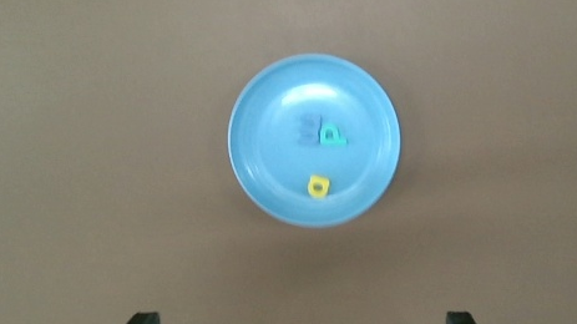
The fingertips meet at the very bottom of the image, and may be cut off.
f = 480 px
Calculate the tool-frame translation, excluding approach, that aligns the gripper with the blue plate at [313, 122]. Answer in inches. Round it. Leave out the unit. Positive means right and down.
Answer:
[-1, -2]
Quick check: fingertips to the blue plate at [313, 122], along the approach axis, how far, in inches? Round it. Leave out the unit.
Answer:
16
